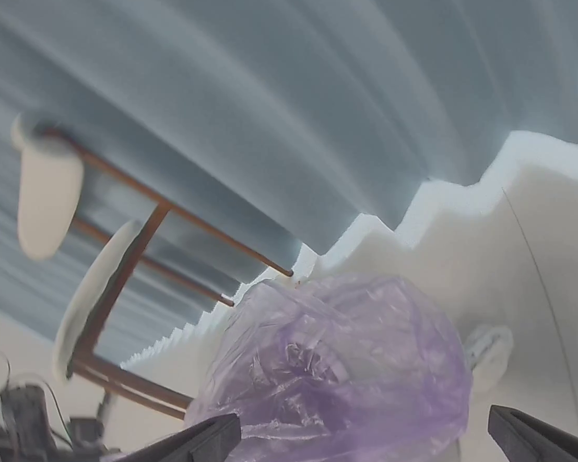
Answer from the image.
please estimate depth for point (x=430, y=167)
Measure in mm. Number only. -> 469
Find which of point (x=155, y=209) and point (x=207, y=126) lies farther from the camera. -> point (x=155, y=209)
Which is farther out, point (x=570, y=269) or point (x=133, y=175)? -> point (x=133, y=175)
